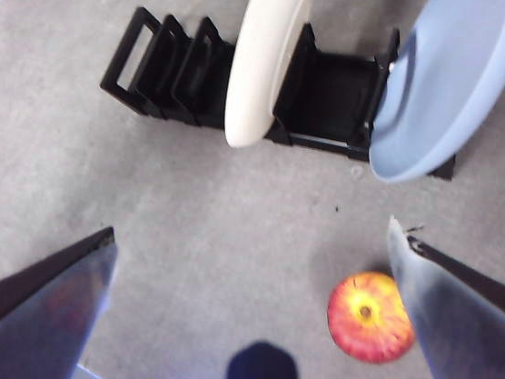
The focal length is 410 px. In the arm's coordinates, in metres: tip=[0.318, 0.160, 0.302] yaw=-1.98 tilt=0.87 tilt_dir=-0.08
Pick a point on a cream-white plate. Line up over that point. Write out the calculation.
Cream-white plate: at (269, 44)
Where the gripper would land: (353, 308)
Gap right in the picture: about -0.029 m
Gap up in the picture: about 0.176 m
Picture right, in the arm's axes = (cos(yaw), sin(yaw)) = (cos(-1.98), sin(-1.98)) = (-0.398, -0.917)
Picture up, in the arm's axes = (-sin(yaw), cos(yaw)) = (0.917, -0.398)
Move = gap right * picture right + gap up * picture up = -0.029 * (-0.398, -0.917) + 0.176 * (0.917, -0.398) = (0.173, -0.043) m
New position = tip + move = (0.318, 0.160) + (0.173, -0.043) = (0.491, 0.117) m
Distance to move = sqrt(0.173^2 + (-0.043)^2) = 0.178 m
Lined up to begin with (within 0.02 m)? 0.178 >= 0.02, so no
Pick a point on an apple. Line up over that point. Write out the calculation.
Apple: at (369, 317)
Where the gripper would land: (353, 308)
Gap right in the picture: about 0.012 m
Gap up in the picture: about -0.007 m
Picture right, in the arm's axes = (cos(yaw), sin(yaw)) = (cos(-1.98), sin(-1.98)) = (-0.398, -0.917)
Picture up, in the arm's axes = (-sin(yaw), cos(yaw)) = (0.917, -0.398)
Move = gap right * picture right + gap up * picture up = 0.012 * (-0.398, -0.917) + (-0.007) * (0.917, -0.398) = (-0.011, -0.008) m
New position = tip + move = (0.318, 0.160) + (-0.011, -0.008) = (0.307, 0.152) m
Distance to move = sqrt((-0.011)^2 + (-0.008)^2) = 0.014 m
Lined up to begin with (within 0.02 m)? 0.014 < 0.02, so yes
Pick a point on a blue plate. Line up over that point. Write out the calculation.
Blue plate: at (453, 62)
Where the gripper would land: (353, 308)
Gap right in the picture: about 0.105 m
Gap up in the picture: about 0.190 m
Picture right, in the arm's axes = (cos(yaw), sin(yaw)) = (cos(-1.98), sin(-1.98)) = (-0.398, -0.917)
Picture up, in the arm's axes = (-sin(yaw), cos(yaw)) = (0.917, -0.398)
Move = gap right * picture right + gap up * picture up = 0.105 * (-0.398, -0.917) + 0.190 * (0.917, -0.398) = (0.132, -0.172) m
New position = tip + move = (0.318, 0.160) + (0.132, -0.172) = (0.450, -0.012) m
Distance to move = sqrt(0.132^2 + (-0.172)^2) = 0.217 m
Lined up to begin with (within 0.02 m)? 0.217 >= 0.02, so no
